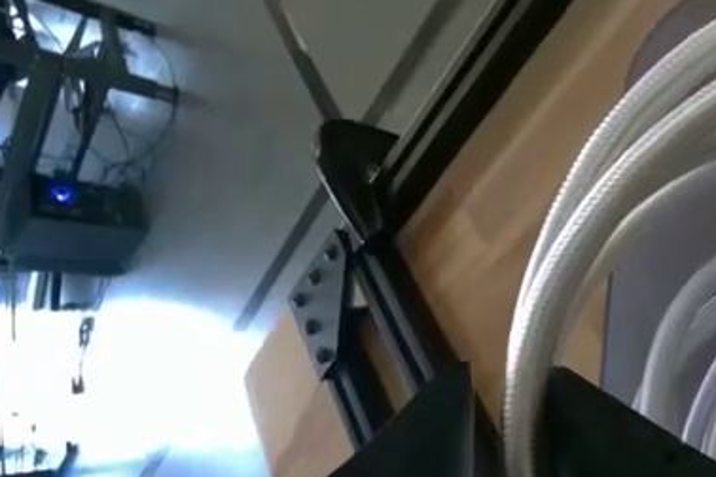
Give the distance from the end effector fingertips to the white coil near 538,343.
About 23 mm.
